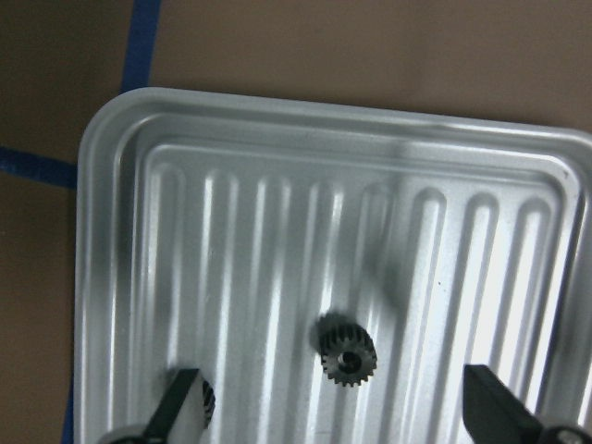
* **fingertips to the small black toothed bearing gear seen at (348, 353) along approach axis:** 0.4 in.
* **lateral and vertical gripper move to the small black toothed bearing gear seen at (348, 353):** Right: 0.3 in / up: 0.2 in.
